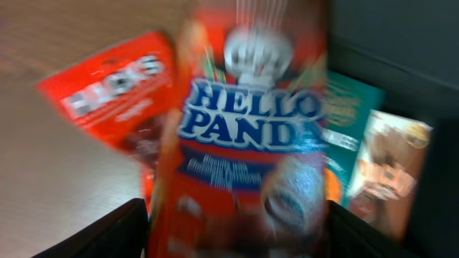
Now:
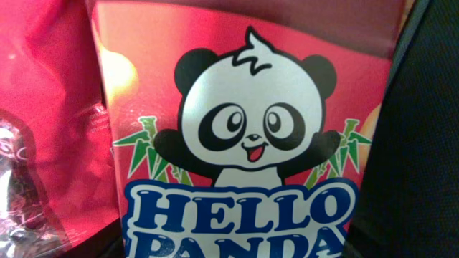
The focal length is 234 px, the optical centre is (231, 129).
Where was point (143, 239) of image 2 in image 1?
moved
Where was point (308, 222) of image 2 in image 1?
moved
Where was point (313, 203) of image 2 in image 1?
moved
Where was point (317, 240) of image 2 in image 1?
moved
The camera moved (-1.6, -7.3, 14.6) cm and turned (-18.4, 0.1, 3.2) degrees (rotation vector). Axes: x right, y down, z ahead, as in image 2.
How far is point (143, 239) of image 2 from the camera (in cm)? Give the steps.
Same point in image 1: it moved, so can't triangulate
Estimated depth ≈ 6.0 cm
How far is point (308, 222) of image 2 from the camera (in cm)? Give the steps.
Same point in image 1: it moved, so can't triangulate
Estimated depth ≈ 6.0 cm
